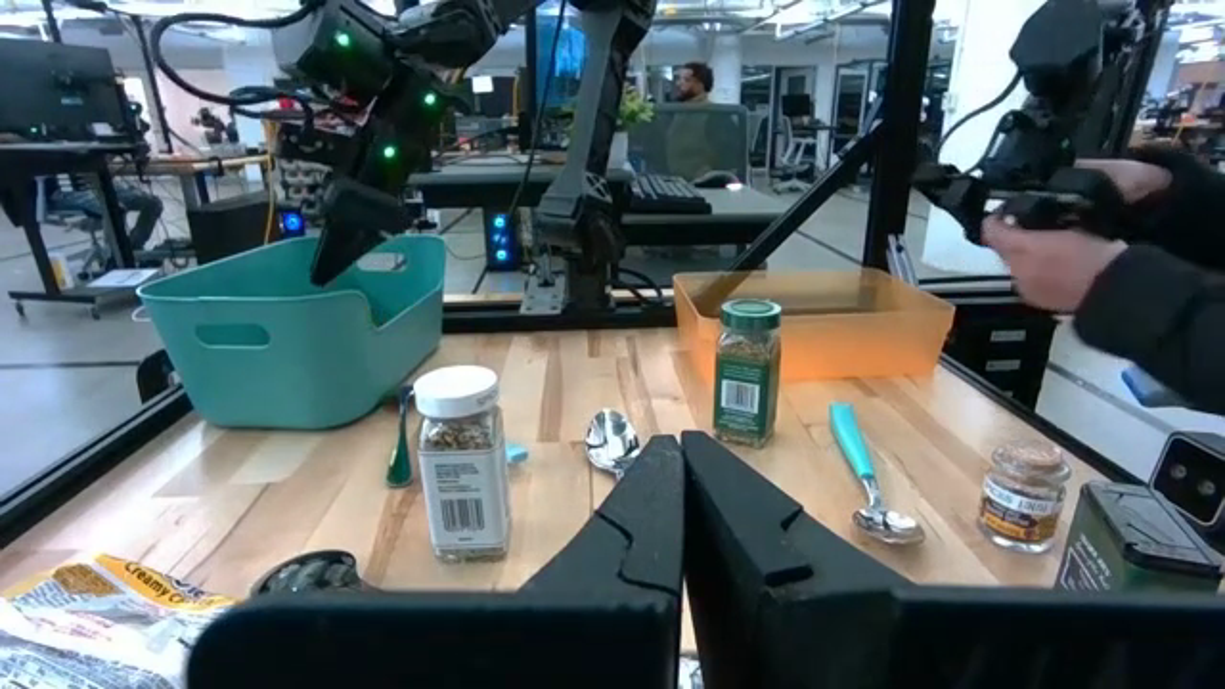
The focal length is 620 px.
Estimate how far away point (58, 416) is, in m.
2.46
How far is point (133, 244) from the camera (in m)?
3.91
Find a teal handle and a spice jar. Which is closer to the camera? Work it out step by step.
Teal handle: pixel (845, 423), depth ~ 48.3 cm
Spice jar: pixel (466, 481), depth ~ 34.1 cm
Compare the depths: 34.1 < 48.3
Answer: spice jar
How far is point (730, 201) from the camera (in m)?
1.34
